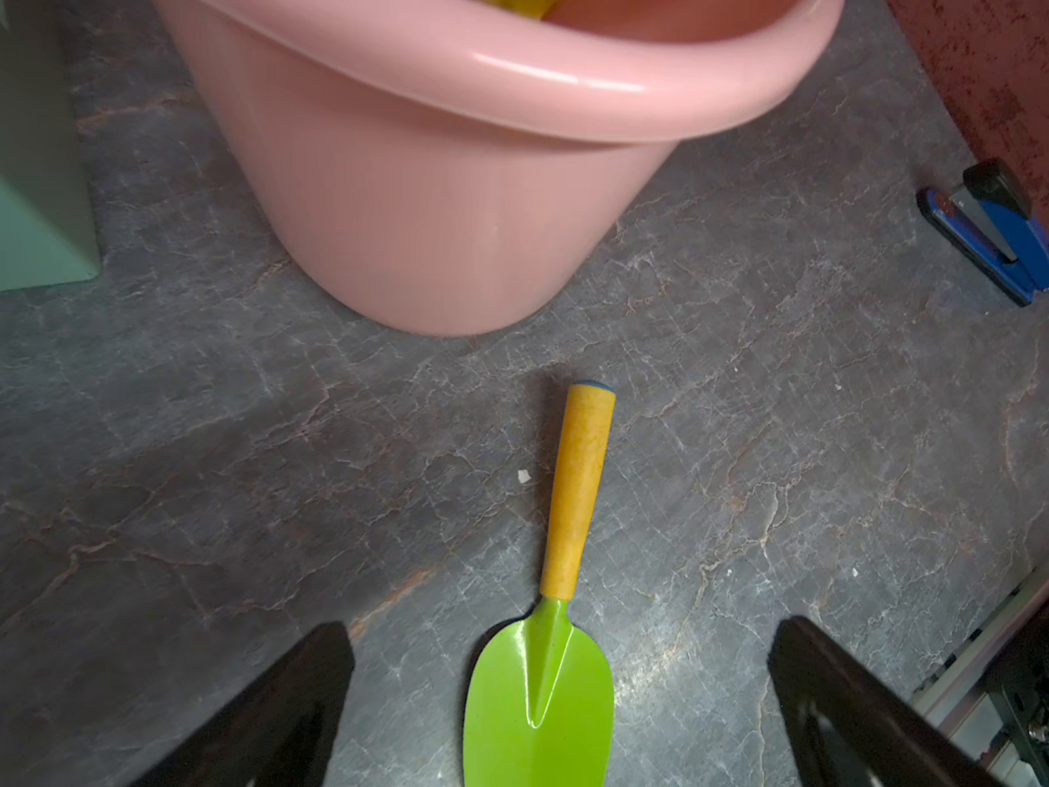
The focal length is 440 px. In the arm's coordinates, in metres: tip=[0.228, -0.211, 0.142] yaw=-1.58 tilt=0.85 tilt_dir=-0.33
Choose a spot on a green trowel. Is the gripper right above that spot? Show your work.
Green trowel: pixel (541, 702)
Going straight down, the gripper lands at: (469, 592)
Gap right in the image ≈ 0.036 m
Gap up in the image ≈ -0.046 m
Image right, in the arm's axes = (cos(yaw), sin(yaw)) = (cos(-1.58), sin(-1.58)) = (-0.009, -1.000)
Image up, in the arm's axes = (-sin(yaw), cos(yaw)) = (1.000, -0.009)
Move = gap right * image right + gap up * image up = 0.036 * (-0.009, -1.000) + (-0.046) * (1.000, -0.009) = (-0.046, -0.036) m
Goal = tip + move = (0.228, -0.211) + (-0.046, -0.036) = (0.182, -0.247) m
Length of the move = sqrt((-0.046)^2 + (-0.036)^2) = 0.058 m
Lined up (within 0.02 m)? 0.058 >= 0.02, so no
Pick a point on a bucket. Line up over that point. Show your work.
Bucket: pixel (427, 204)
Going straight down, the gripper lands at: (469, 592)
Gap right in the image ≈ -0.037 m
Gap up in the image ≈ 0.104 m
Image right, in the arm's axes = (cos(yaw), sin(yaw)) = (cos(-1.58), sin(-1.58)) = (-0.009, -1.000)
Image up, in the arm's axes = (-sin(yaw), cos(yaw)) = (1.000, -0.009)
Move = gap right * image right + gap up * image up = -0.037 * (-0.009, -1.000) + 0.104 * (1.000, -0.009) = (0.104, 0.036) m
Goal = tip + move = (0.228, -0.211) + (0.104, 0.036) = (0.332, -0.175) m
Length of the move = sqrt(0.104^2 + 0.036^2) = 0.110 m
Lined up before moving (within 0.02 m)? 0.110 >= 0.02, so no
